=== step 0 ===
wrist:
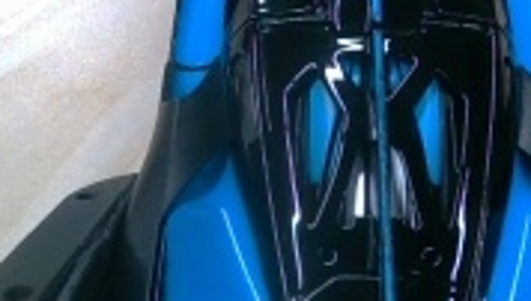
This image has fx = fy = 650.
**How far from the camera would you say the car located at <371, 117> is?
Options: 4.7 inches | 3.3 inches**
3.3 inches

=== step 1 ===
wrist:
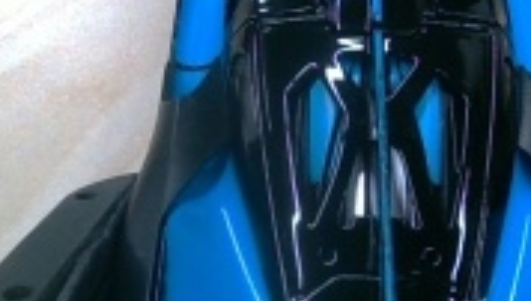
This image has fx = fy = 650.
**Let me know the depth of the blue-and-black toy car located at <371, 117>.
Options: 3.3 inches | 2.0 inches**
3.3 inches

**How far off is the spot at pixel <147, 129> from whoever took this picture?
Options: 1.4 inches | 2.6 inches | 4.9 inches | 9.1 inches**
4.9 inches

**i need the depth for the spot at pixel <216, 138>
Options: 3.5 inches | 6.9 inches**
3.5 inches

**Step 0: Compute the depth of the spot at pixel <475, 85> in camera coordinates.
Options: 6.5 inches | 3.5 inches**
3.5 inches

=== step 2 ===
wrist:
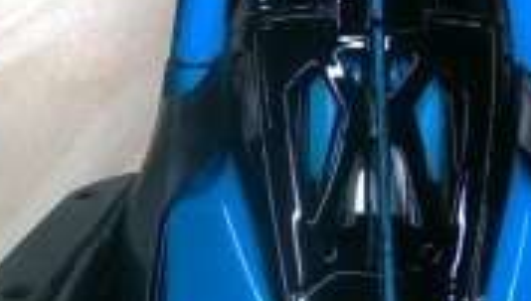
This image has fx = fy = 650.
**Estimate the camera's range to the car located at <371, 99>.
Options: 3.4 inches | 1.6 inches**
3.4 inches

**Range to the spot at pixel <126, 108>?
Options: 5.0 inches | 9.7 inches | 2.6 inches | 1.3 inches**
5.0 inches

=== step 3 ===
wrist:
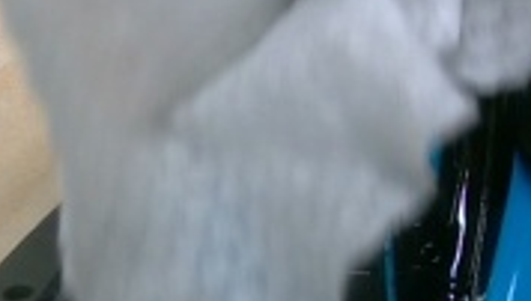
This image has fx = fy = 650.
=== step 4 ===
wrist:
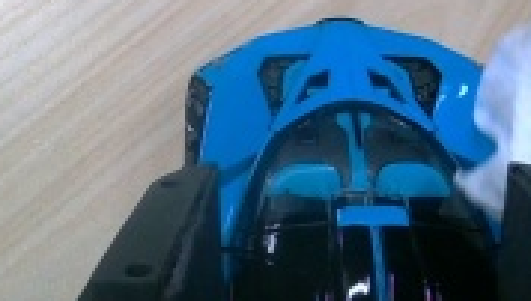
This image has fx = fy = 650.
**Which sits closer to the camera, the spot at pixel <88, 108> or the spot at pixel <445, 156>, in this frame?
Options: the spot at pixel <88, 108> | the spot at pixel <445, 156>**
the spot at pixel <445, 156>

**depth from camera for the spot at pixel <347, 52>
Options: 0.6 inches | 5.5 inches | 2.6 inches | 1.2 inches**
5.5 inches

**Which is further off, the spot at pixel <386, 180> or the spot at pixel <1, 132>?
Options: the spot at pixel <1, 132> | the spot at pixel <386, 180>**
the spot at pixel <1, 132>

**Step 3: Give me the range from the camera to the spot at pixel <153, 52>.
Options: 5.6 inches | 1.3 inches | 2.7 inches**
2.7 inches

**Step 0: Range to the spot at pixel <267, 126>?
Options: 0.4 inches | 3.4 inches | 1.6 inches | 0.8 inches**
3.4 inches

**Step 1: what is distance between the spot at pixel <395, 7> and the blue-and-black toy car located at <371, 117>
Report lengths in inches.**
0.7 inches

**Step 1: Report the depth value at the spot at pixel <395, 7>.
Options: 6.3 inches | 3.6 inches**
3.6 inches

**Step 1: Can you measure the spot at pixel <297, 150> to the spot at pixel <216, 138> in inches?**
0.4 inches

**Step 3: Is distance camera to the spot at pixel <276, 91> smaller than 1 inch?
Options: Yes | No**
No

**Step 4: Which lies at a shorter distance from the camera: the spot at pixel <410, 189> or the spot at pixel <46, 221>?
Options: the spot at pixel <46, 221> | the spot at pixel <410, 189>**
the spot at pixel <410, 189>

